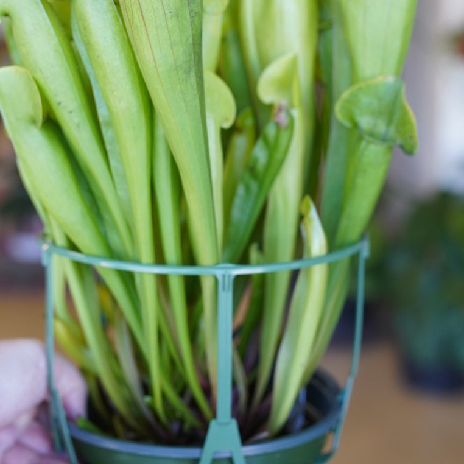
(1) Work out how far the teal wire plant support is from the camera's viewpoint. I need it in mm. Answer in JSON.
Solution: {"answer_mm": 592}
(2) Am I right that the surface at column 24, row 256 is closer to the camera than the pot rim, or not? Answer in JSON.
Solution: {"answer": false}
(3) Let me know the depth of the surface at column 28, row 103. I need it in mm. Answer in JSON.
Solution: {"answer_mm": 580}
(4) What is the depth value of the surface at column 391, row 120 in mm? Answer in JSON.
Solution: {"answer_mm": 586}
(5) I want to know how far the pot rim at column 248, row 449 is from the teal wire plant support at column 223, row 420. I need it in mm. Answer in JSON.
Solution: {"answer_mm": 22}
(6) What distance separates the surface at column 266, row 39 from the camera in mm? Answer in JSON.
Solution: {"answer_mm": 640}
